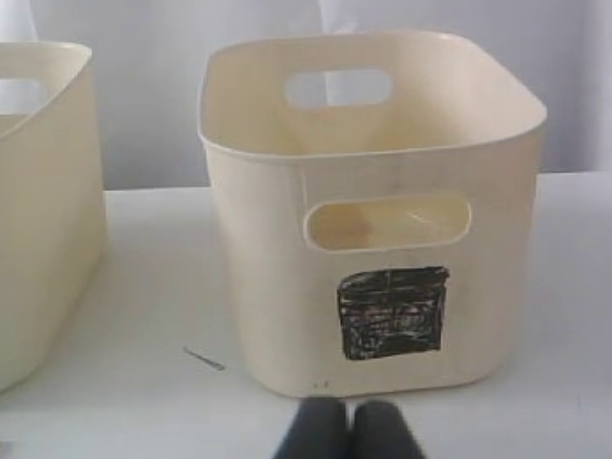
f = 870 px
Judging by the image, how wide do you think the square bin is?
14.9 cm
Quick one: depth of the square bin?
38.1 cm
